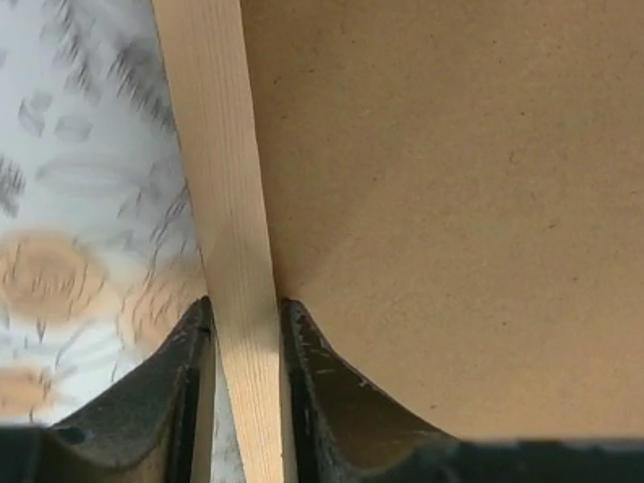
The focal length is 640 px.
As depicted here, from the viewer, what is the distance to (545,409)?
199 mm

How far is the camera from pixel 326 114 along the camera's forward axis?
0.14 m

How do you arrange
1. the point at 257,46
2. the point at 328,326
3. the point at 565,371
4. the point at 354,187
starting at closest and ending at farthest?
the point at 257,46 → the point at 354,187 → the point at 328,326 → the point at 565,371

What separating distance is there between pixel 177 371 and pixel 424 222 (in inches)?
3.05

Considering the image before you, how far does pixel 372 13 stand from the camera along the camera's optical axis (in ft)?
0.42

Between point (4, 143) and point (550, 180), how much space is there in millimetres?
125

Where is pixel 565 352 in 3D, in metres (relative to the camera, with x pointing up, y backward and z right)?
(-0.032, -0.188, 0.068)

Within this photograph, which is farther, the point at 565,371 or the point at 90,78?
the point at 565,371

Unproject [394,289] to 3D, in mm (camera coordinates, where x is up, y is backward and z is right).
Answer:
(-12, -165, 18)

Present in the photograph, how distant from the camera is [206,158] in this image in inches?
5.16

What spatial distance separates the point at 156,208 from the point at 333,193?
0.135ft

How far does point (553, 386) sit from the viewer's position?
19.5 cm

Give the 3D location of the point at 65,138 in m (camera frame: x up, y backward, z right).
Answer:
(0.022, -0.132, -0.055)

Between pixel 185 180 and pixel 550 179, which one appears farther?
pixel 550 179

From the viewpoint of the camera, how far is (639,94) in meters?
0.15

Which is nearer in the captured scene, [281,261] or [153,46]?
[153,46]

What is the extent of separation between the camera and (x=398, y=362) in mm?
179

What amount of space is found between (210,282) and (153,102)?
42 mm

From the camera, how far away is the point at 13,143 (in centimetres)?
13.0

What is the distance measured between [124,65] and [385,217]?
2.70 inches

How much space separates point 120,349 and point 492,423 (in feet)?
0.37

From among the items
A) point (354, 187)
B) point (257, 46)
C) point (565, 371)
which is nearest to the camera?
point (257, 46)

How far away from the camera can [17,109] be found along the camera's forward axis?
126mm
